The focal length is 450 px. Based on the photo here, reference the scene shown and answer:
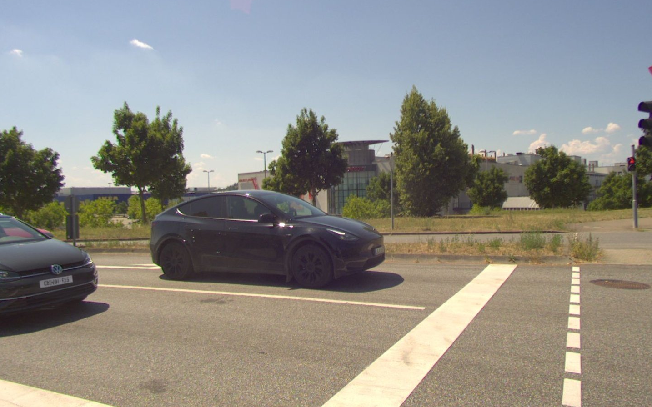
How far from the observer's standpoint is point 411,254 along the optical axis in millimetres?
10223

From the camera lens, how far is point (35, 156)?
37.2 meters

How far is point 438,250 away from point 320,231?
4152mm

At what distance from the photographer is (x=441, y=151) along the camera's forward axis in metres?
27.5

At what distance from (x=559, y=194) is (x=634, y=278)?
36.9m

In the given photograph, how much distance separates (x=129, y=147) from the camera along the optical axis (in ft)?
98.1

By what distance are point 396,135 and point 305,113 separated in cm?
697

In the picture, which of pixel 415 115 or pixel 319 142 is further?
pixel 319 142

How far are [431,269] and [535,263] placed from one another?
2.22 metres

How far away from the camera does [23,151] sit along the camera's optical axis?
36.3 m

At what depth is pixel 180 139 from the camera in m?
32.5

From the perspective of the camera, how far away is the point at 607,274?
26.5 ft

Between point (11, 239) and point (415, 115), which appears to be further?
point (415, 115)

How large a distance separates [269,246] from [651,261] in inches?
314

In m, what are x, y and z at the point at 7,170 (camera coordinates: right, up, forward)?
(-24.71, 2.51, 35.64)

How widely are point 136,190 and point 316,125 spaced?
13277 mm

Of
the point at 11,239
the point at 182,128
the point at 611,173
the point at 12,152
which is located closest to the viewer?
the point at 11,239

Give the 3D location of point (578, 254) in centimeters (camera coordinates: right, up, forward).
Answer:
(545, -107, 971)

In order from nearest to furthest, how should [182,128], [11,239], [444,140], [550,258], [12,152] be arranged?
[11,239] → [550,258] → [444,140] → [182,128] → [12,152]

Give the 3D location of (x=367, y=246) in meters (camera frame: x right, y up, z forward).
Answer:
(0.71, -0.72, 7.79)

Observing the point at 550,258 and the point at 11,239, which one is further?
the point at 550,258

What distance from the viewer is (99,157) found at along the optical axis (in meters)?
29.2

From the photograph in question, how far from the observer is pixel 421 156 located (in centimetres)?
2850
